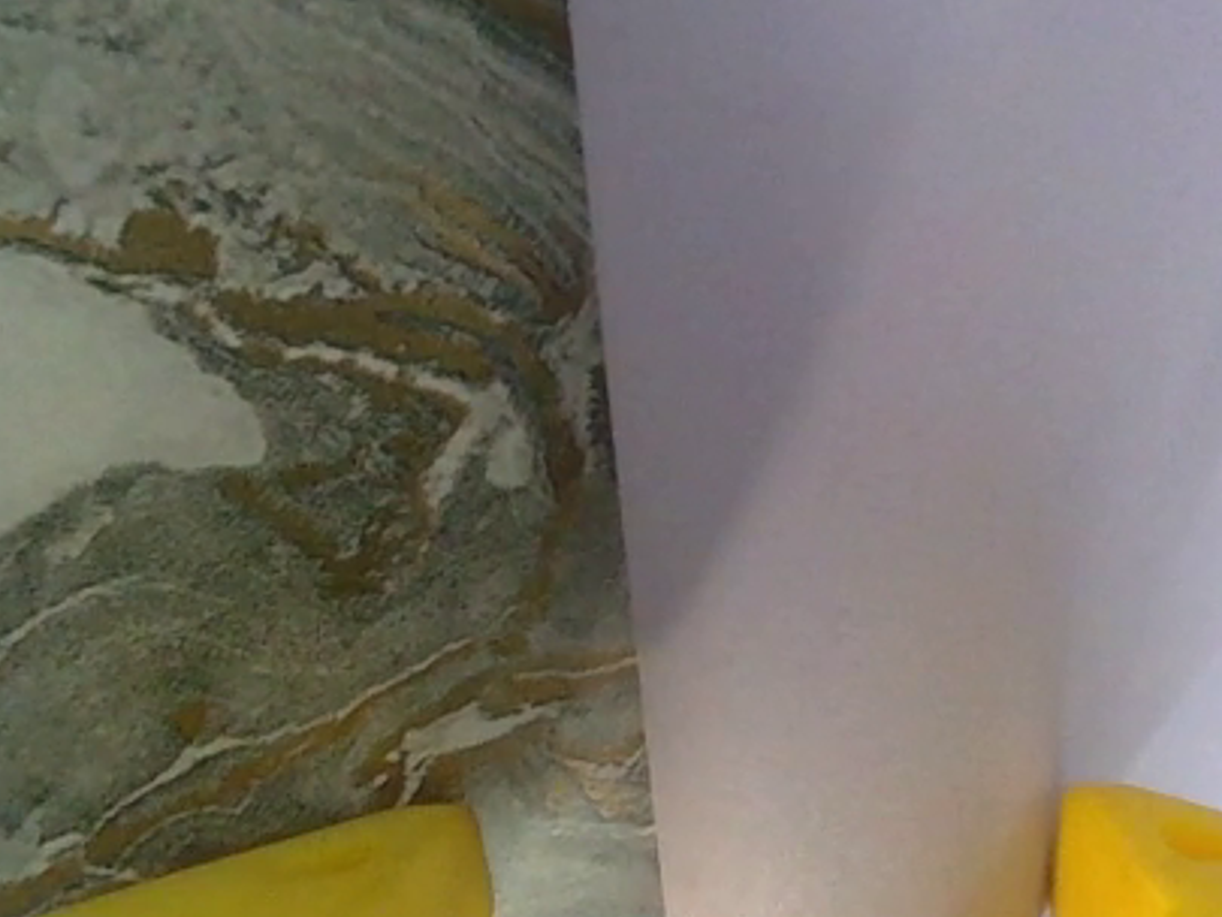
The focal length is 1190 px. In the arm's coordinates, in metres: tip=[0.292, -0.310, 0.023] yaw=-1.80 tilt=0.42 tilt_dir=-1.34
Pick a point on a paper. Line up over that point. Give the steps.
Paper: pixel (1057, 46)
Spot straight below the gripper: (725, 807)
Error right in the image: about 0.027 m
Error up in the image: about 0.061 m
Image right, in the arm's axes = (cos(yaw), sin(yaw)) = (cos(-1.80), sin(-1.80)) = (-0.227, -0.974)
Image up, in the arm's axes = (-sin(yaw), cos(yaw)) = (0.974, -0.227)
Move = error right * image right + error up * image up = 0.027 * (-0.227, -0.974) + 0.061 * (0.974, -0.227) = (0.053, -0.040) m
Goal = tip + move = (0.292, -0.310) + (0.053, -0.040) = (0.345, -0.350) m
Distance to move = sqrt(0.053^2 + (-0.040)^2) = 0.066 m
Already lined up (within 0.02 m)? 0.066 >= 0.02, so no
